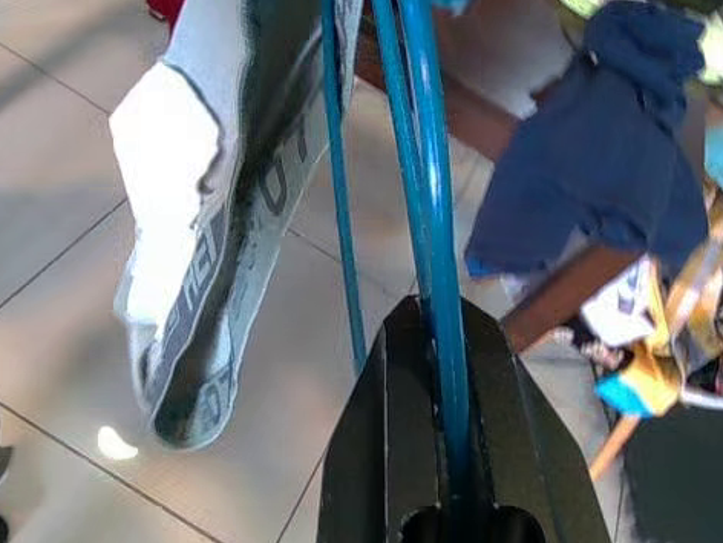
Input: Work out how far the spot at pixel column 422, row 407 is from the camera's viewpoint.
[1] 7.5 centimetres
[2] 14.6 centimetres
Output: 1
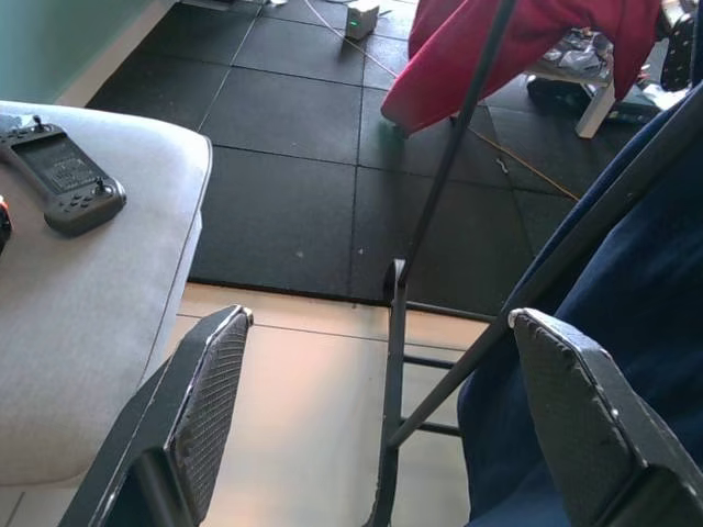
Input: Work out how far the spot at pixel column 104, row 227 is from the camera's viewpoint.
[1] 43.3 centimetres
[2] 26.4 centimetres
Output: 1
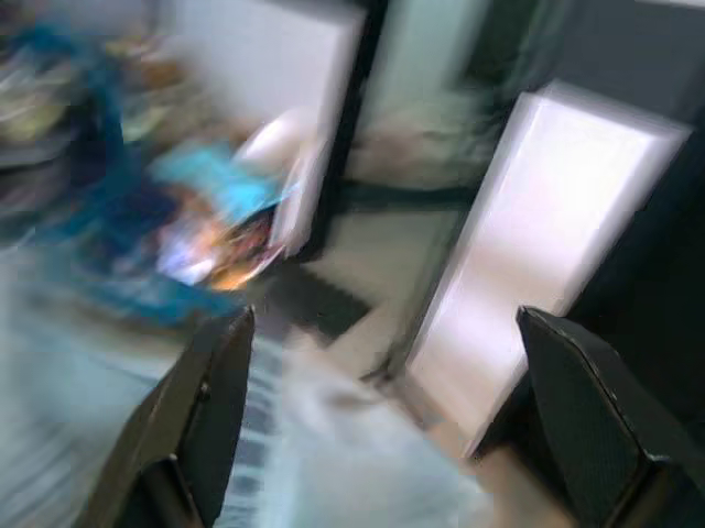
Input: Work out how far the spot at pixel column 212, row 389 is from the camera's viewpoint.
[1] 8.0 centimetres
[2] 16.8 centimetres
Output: 1
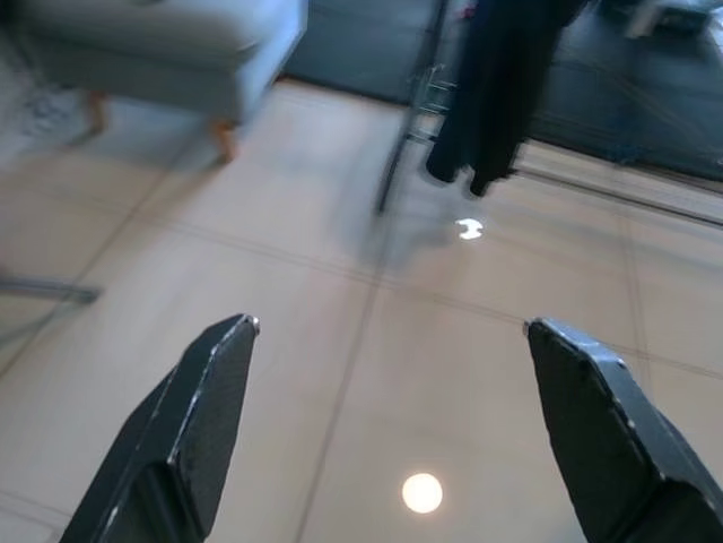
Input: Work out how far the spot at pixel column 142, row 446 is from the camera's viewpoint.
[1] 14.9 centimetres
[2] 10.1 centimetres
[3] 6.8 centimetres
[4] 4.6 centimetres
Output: 3
